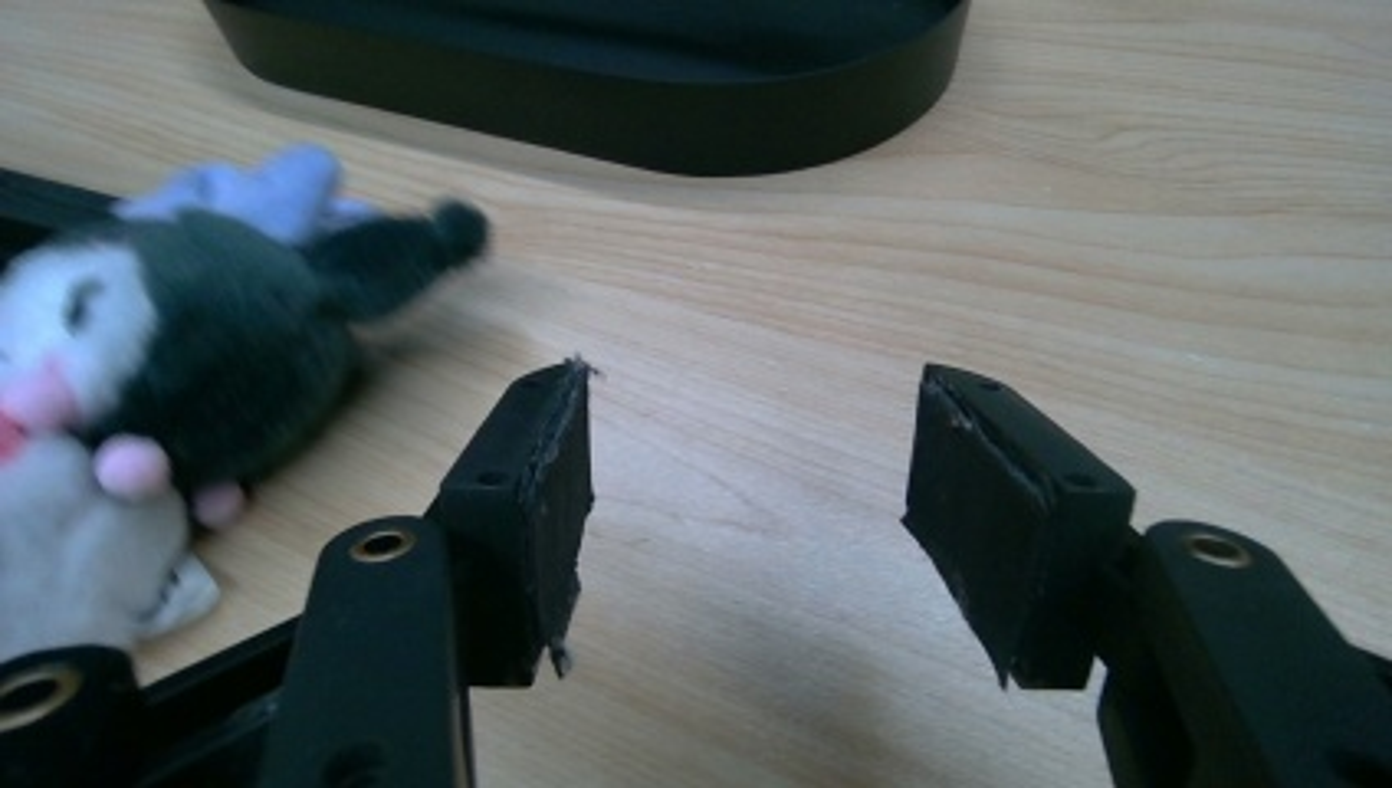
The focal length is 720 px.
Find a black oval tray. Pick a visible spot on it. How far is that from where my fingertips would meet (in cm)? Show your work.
Where the fingertips would meet: pixel (751, 435), depth ≈ 11.2 cm
Black oval tray: pixel (674, 87), depth ≈ 18.9 cm
Ahead = object depth − fingertip depth = 18.9 − 11.2 = 7.7 cm
Right of the fingertips ≈ -1.4 cm
Down from the fingertips ≈ -8.8 cm
Total distance = √(ahead² + right² + down²) = √(7.7² + (-1.4)² + (-8.8)²) = 11.8 cm
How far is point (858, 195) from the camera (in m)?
0.200
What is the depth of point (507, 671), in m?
0.075
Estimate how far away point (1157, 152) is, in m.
0.203
